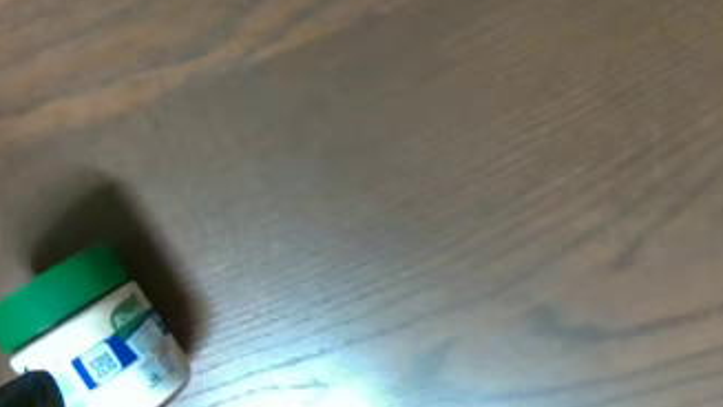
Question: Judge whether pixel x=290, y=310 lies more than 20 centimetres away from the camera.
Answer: Yes

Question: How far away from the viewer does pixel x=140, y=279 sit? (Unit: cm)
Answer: 40.3 centimetres

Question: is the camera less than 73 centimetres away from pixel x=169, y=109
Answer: Yes

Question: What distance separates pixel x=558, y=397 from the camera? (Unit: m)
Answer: 0.403 metres

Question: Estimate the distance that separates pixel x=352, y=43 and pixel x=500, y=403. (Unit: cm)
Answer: 21.6 centimetres

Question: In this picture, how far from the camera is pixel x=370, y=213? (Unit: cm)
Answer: 39.4 centimetres

